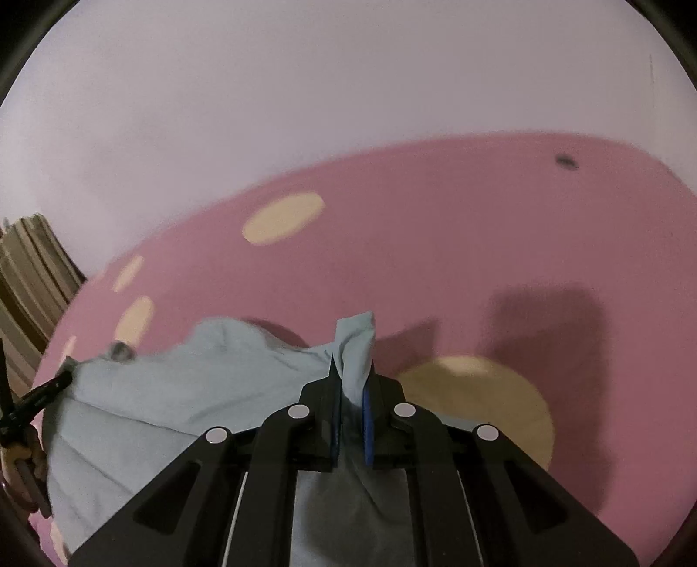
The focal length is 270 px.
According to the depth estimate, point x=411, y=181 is 280 millimeters from the camera.
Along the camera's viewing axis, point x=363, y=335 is 117 millimeters out.
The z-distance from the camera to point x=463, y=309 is 160 millimeters.
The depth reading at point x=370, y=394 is 90 millimeters.
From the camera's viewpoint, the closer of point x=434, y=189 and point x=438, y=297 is point x=438, y=297.
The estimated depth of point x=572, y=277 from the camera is 144 millimeters.
